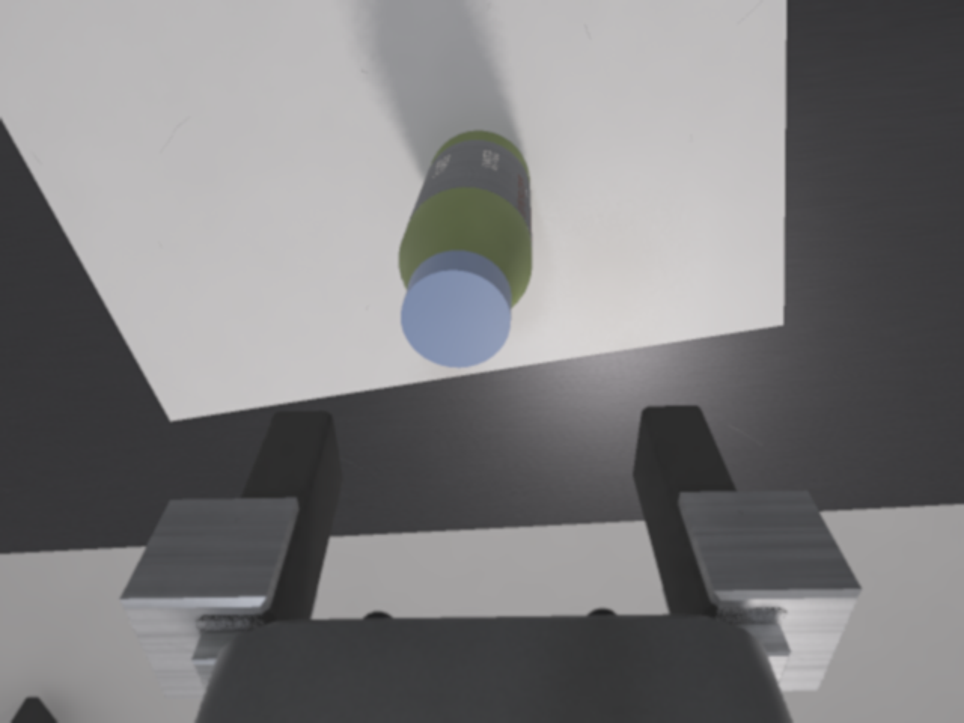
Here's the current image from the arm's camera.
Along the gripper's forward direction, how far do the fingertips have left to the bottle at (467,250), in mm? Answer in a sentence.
The approach-axis offset between the TCP and the bottle at (467,250) is 53 millimeters.
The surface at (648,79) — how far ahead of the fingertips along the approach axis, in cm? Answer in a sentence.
The approach-axis offset between the TCP and the surface at (648,79) is 15.5 centimeters.
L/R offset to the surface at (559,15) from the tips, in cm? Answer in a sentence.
The left/right gap between the gripper fingers and the surface at (559,15) measures 2.8 centimeters to the right.
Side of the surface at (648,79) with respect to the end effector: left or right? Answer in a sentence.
Horizontally, the surface at (648,79) is offset from the gripper to the right.
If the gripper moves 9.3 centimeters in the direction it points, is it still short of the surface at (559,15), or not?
yes
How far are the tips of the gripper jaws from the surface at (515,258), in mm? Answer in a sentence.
The surface at (515,258) sits 66 millimeters from the gripper's fingertips.
